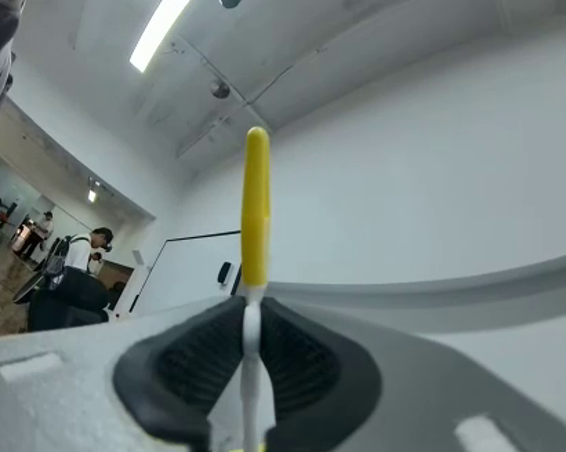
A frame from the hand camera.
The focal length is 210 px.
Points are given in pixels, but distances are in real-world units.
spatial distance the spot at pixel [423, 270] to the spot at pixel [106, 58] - 3.8 m
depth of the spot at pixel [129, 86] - 2.0 m
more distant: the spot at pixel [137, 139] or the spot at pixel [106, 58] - the spot at pixel [137, 139]
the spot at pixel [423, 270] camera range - 0.7 m
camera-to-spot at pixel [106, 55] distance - 1.6 m
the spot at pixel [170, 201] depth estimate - 2.8 m
